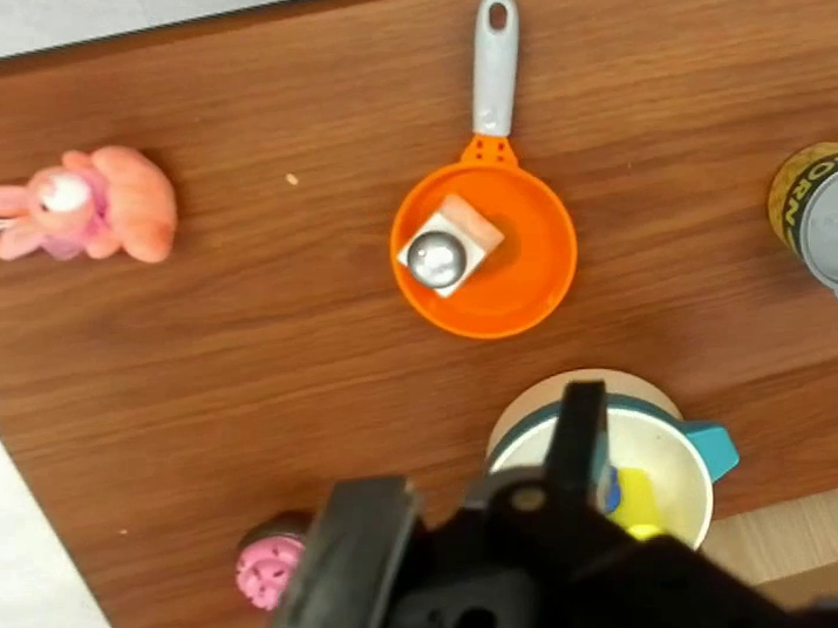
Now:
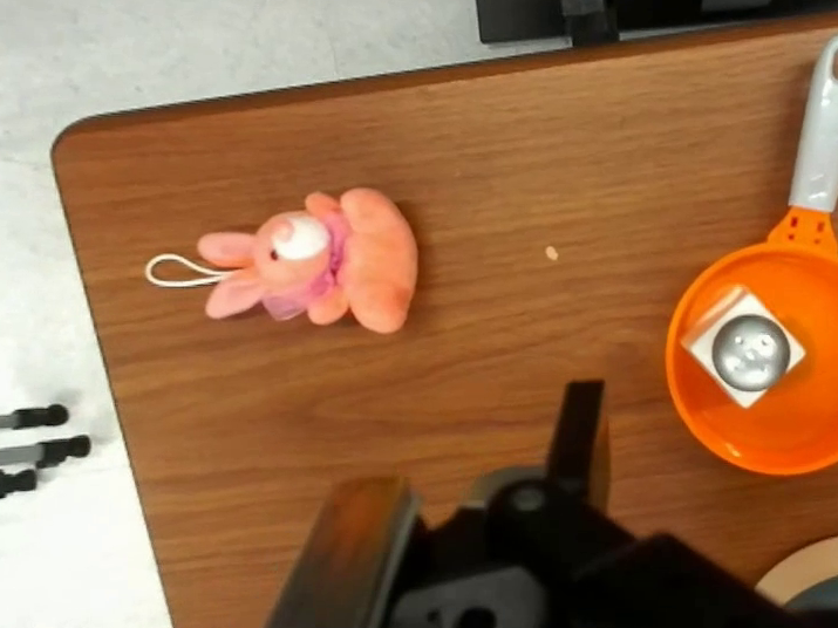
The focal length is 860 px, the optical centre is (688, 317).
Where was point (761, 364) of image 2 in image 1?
[442, 269]
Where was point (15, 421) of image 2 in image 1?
out of view
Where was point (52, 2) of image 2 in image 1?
out of view
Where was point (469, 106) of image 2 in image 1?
[194, 62]
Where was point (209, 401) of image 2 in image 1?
[19, 324]
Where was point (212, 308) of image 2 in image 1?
[2, 252]
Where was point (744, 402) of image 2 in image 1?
[443, 294]
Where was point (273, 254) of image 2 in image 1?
[43, 207]
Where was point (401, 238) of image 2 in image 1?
[154, 183]
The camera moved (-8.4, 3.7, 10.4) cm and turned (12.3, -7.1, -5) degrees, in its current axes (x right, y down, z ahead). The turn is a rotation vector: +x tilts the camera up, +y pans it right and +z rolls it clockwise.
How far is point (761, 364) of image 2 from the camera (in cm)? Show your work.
In image 1: (442, 269)
Lens distortion: small
With the camera's turn undone = (442, 269) rotated by (-12.3, 7.1, 5) degrees = (550, 437)
Disparity in x = 550 - 761 = -211 px
Pixels from centre = 550 - 688 = -138 px
Depth = (focal length × move right - pixels from centre × move ahead) / disparity = (860 × (-8.4) - (-138) × 10.4) / (-211) = (-7224 - (-1435.2)) / (-211) = -5788.8 / (-211) = 27.4 cm
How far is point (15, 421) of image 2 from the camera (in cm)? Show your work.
In image 1: out of view, so can't triangulate
Depth by eye ≈ 106.2 cm
